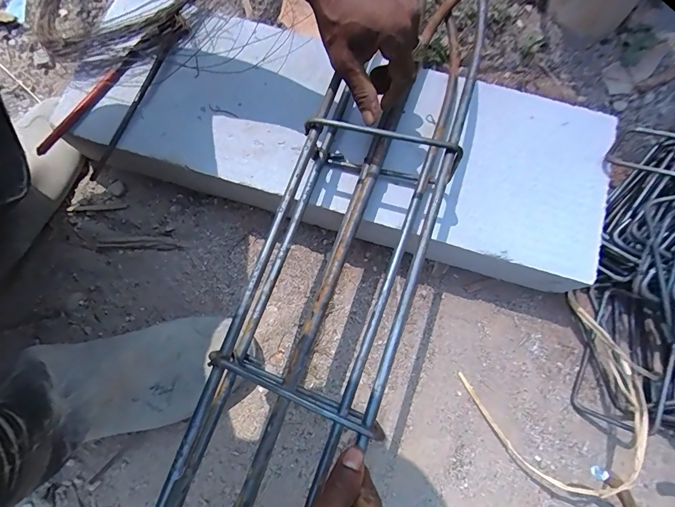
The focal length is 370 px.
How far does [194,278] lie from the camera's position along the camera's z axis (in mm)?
455

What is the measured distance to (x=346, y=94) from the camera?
16.03 inches

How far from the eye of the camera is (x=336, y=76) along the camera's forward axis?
333 mm

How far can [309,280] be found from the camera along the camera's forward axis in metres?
0.442

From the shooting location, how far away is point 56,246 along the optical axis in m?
0.455

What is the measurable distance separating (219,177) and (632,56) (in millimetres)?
556

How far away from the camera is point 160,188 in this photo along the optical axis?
1.536 feet

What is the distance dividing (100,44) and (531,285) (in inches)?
21.60

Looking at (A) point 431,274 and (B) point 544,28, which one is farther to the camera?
(B) point 544,28

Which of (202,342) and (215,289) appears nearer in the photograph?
(202,342)

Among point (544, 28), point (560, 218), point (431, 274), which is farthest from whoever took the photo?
point (544, 28)

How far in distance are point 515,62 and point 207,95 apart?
40.1cm

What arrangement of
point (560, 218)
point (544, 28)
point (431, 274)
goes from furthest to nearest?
point (544, 28), point (431, 274), point (560, 218)

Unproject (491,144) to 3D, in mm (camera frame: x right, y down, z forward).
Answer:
(169, -120, 410)

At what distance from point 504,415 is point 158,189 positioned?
486mm

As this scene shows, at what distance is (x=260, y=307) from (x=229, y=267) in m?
0.131

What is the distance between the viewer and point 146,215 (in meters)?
0.464

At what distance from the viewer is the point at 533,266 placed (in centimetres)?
37.5

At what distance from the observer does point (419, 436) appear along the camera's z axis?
40.9 centimetres

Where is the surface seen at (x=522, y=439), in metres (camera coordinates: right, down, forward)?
(0.202, 0.202, 0.406)

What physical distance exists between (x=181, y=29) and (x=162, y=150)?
0.141 metres

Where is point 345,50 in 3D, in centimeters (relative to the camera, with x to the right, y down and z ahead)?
(0.7, -16.2, 29.7)

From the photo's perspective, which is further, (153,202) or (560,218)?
(153,202)
